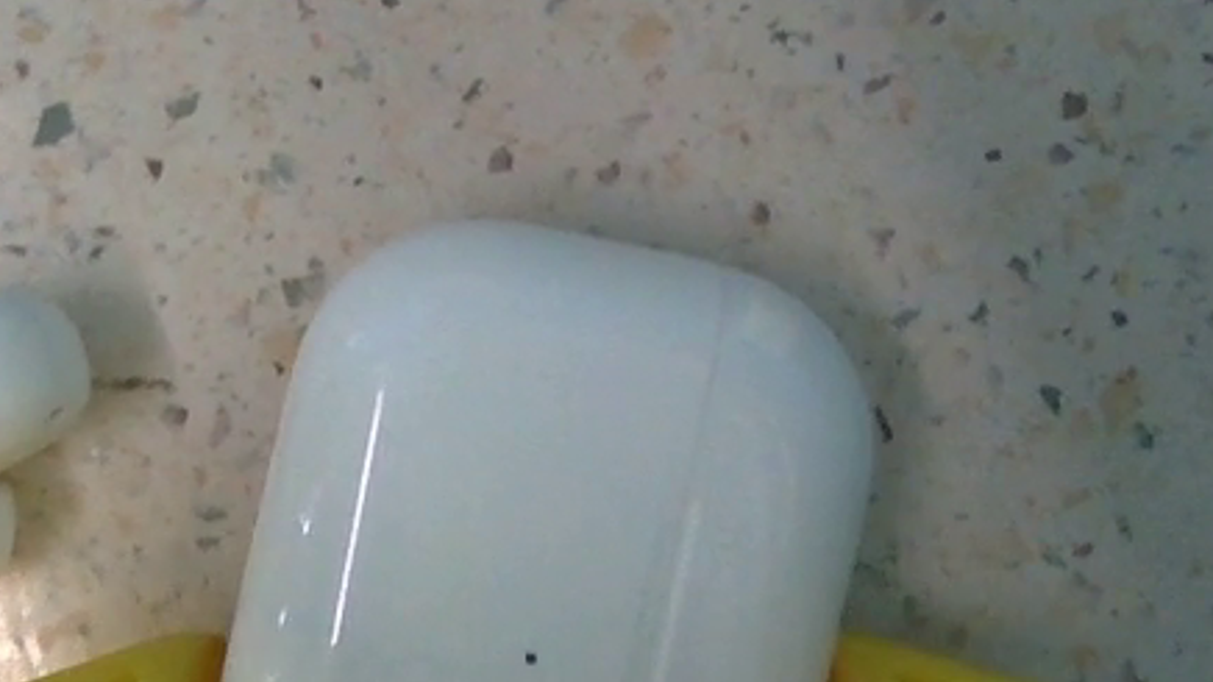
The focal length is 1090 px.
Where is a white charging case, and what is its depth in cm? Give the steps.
Location: (568, 491)
Endpoints: (249, 554), (824, 673)
Size in pixels = √((824 - 249)² + (673 - 554)²) = 587 px
True size ≈ 4.4 cm
Distance from the camera = focal length · true size / size in pixels = 1090 · 4.4 / 587 = 8.2 cm
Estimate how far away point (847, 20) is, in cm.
9.8
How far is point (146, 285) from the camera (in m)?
0.097
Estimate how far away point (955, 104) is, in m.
0.097
